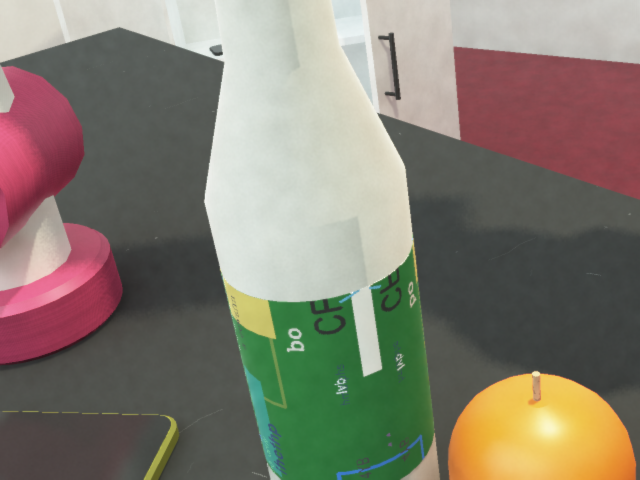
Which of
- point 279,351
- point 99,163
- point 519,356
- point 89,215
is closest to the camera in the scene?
point 279,351

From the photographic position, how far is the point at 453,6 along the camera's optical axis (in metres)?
3.52

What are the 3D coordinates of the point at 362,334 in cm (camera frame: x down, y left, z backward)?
(2.7, -1.2, -24.9)

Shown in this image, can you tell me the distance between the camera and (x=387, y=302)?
24.9 cm

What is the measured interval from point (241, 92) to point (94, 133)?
1.782 feet

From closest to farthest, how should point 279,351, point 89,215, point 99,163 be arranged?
point 279,351 → point 89,215 → point 99,163

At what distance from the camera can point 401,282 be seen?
0.25 m

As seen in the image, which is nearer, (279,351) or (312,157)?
(312,157)

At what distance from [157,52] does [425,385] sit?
2.430 ft

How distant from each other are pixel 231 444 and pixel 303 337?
13.7 centimetres

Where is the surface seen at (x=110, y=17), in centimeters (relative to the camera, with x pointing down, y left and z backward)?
(-45.1, 42.5, -174.9)

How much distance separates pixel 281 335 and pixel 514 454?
0.08 metres

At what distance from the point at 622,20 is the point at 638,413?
301.5 cm

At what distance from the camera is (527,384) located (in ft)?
0.94

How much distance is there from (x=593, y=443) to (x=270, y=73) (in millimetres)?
150

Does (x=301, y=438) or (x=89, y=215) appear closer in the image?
(x=301, y=438)

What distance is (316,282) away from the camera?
0.780 ft

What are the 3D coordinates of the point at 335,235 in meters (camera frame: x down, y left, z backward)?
(-0.001, -0.004, -0.232)

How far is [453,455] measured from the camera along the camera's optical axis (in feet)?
0.94

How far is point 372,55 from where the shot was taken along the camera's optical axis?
5.689 ft

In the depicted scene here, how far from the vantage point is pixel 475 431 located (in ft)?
0.92

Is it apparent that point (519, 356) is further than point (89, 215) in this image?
No

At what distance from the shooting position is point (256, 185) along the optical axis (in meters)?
0.23
